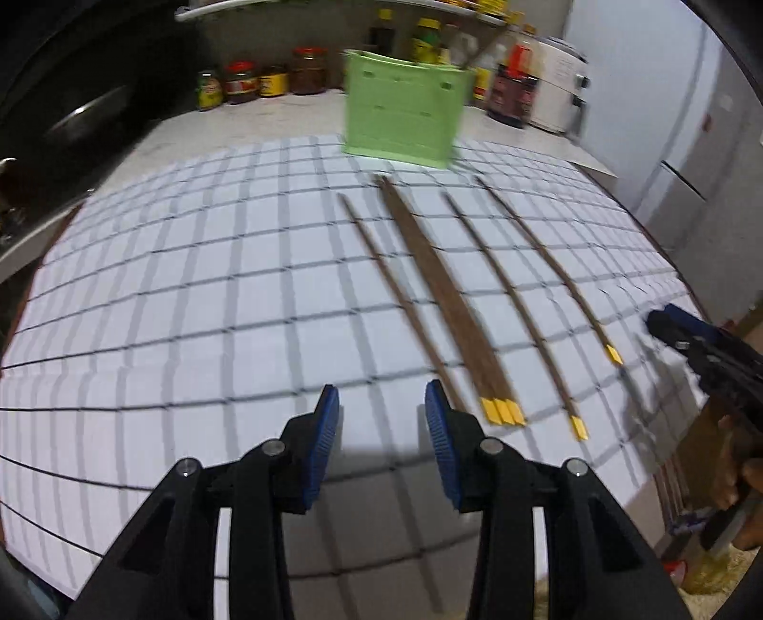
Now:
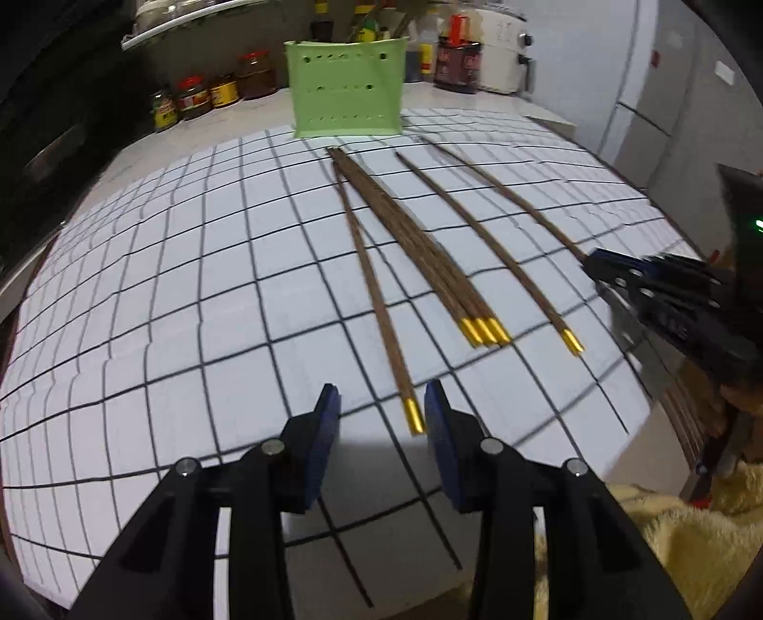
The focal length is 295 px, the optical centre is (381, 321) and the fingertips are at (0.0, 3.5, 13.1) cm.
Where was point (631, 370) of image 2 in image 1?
[624, 459]
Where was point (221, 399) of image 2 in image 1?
[244, 441]
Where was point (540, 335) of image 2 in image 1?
[552, 420]
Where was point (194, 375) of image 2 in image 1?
[216, 410]
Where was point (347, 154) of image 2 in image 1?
[396, 185]
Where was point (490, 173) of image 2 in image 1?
[533, 230]
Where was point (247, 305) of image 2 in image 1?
[276, 345]
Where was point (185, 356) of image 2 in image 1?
[207, 386]
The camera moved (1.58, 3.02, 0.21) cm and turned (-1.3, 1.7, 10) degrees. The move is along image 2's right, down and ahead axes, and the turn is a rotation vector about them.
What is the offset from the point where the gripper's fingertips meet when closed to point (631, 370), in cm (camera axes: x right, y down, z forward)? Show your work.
In image 1: (624, 459)
Lens distortion: too large to triangulate
Estimated depth ≈ 14.0 cm
Right of the camera ≈ 16.5 cm
Down from the camera ≈ 3.2 cm
From the fingertips = (right, down, depth) - fingertips = (16.5, 3.2, 14.0) - (0.0, 3.5, 13.1) = (16.5, -0.3, 0.9) cm
Between the fingers? no
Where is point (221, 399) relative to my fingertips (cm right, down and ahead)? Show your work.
In image 1: (244, 441)
Lens distortion: too large to triangulate
Estimated depth ≈ 12.6 cm
Right of the camera ≈ -7.8 cm
Down from the camera ≈ 3.8 cm
From the fingertips = (right, down, depth) - fingertips = (-7.8, 3.8, 12.6) - (0.0, 3.5, 13.1) = (-7.8, 0.3, -0.5) cm
Between the fingers? no
